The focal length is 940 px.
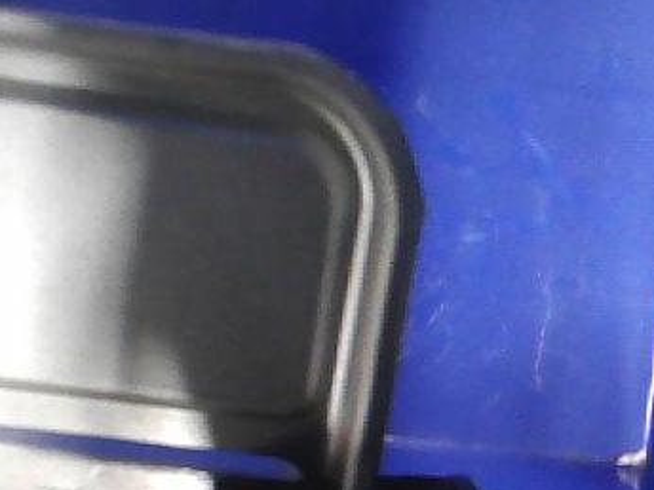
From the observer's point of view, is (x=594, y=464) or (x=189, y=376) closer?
(x=189, y=376)

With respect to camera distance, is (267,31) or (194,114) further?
(267,31)

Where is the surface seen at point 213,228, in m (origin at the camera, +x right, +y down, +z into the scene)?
(-0.013, -0.002, 0.111)

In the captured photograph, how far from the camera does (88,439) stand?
0.117m

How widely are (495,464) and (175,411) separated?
196mm

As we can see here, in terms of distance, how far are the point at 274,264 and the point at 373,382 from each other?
0.018 metres

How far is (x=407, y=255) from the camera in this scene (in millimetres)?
108

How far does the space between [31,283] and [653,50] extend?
24.3 cm

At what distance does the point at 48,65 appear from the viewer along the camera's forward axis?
107 mm

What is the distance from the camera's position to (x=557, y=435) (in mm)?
304

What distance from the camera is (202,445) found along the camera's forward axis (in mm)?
116

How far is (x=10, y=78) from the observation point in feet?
0.358

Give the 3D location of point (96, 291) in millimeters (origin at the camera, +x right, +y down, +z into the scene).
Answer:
(-28, 6, 114)

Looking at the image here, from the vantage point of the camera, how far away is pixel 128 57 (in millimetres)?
106

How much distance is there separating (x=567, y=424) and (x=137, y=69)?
233mm

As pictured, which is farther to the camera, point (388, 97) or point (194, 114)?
point (388, 97)

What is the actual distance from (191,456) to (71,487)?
1.6 centimetres

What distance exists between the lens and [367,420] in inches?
4.28

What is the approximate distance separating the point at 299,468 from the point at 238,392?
0.012 metres

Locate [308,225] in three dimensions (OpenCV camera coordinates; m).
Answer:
(-0.002, -0.002, 0.110)

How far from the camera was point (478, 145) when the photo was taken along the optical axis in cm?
29.8
